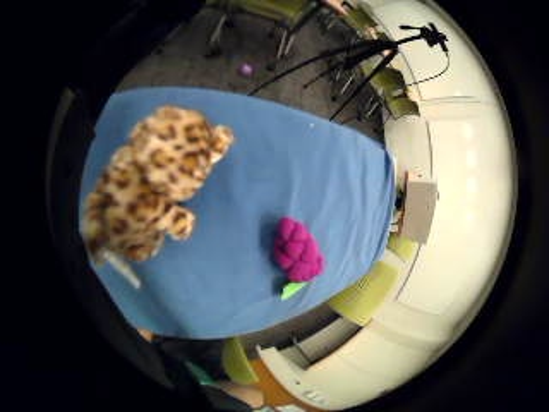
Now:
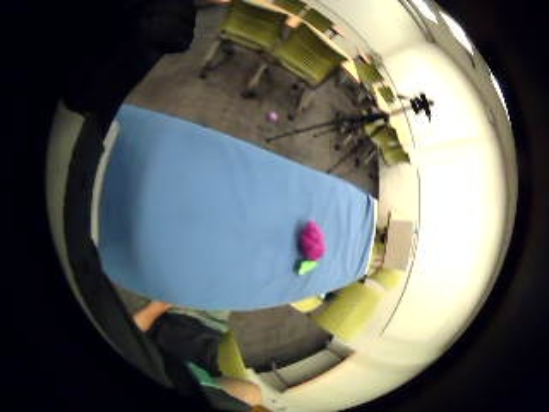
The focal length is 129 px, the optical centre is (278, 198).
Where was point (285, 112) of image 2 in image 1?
[263, 64]
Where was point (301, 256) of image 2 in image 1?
[281, 274]
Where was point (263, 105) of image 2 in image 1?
[232, 61]
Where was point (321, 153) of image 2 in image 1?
[316, 106]
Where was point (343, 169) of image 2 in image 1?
[344, 122]
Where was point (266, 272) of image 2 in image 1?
[220, 308]
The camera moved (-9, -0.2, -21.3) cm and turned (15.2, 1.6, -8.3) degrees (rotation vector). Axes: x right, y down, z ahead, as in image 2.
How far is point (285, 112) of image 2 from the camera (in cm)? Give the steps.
In image 1: (263, 64)
Lens distortion: too large to triangulate
Estimated depth ≈ 131.9 cm
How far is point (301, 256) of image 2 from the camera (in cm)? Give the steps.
In image 1: (281, 274)
Lens distortion: too large to triangulate
Estimated depth ≈ 37.1 cm
